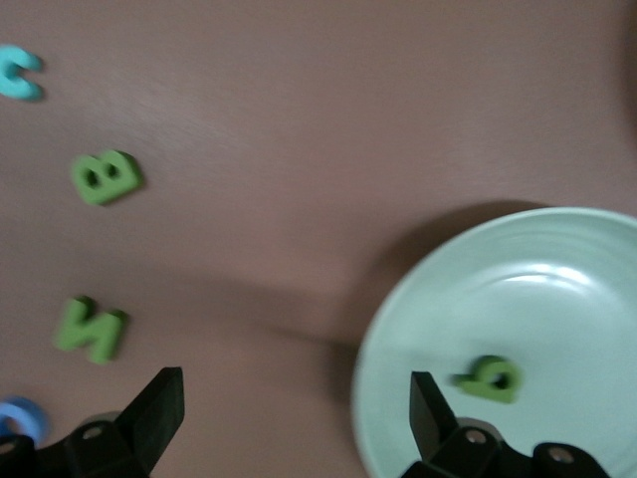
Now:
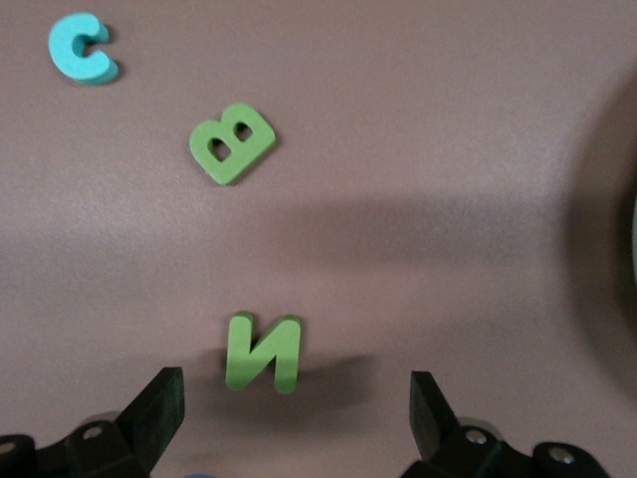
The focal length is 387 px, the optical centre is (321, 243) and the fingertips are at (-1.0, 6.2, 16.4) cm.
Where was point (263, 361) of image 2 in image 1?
[87, 336]
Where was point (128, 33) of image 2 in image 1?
[54, 66]
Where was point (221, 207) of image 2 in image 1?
[87, 218]
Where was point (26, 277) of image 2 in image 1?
out of view
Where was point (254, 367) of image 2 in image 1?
[78, 338]
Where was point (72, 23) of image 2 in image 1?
[7, 51]
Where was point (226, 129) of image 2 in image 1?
[101, 167]
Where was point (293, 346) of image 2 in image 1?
[112, 333]
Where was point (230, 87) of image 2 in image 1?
[120, 132]
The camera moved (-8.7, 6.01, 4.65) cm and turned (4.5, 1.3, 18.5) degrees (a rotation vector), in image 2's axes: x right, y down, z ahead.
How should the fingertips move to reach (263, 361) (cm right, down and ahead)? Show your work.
In image 1: (87, 336)
Lens distortion: small
Corrected for the turn = (87, 336) rotated by (-4.5, -1.3, -18.5) degrees = (116, 445)
Shift in x = 116 - 263 = -147 px
Pixels from centre = 116 - 321 = -205 px
Depth = (focal length · move right - pixels from centre · move ahead) / shift = (387 · (-8.7) - (-205) · 4.65) / (-147) = (-3366.9 - (-953.25)) / (-147) = -2413.65 / (-147) = 16.4 cm
Right of the camera = (x - centre x) · depth / focal length = (263 - 321) · 16.4 / 387 = -2.5 cm
Down from the camera = (y - centre y) · depth / focal length = (361 - 243) · 16.4 / 387 = 5.0 cm
From the fingertips = (right, down, depth) - fingertips = (-2.5, 5.0, 16.4) - (-1.0, 6.2, 16.4) = (-1.5, -1.2, 0.0) cm
Would the fingertips close on that exact spot? maybe
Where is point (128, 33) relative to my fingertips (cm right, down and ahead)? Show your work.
In image 1: (54, 66)
Lens distortion: small
Corrected for the turn = (54, 66) rotated by (-4.5, -1.3, -18.5) degrees = (10, 192)
Shift in y = 192 - 33 = 159 px
Pixels from centre = 192 - 243 = -51 px
Depth = (focal length · move down - pixels from centre · move ahead) / shift = (387 · 6.01 - (-51) · 4.65) / 159 = (2325.87 - (-237.15)) / 159 = 2563.02 / 159 = 16.1 cm
Right of the camera ≈ -8.1 cm
Down from the camera ≈ -8.8 cm
From the fingertips = (right, down, depth) - fingertips = (-8.1, -8.8, 16.1) - (-1.0, 6.2, 16.4) = (-7.1, -15.0, -0.3) cm
Would the fingertips close on that exact spot? no
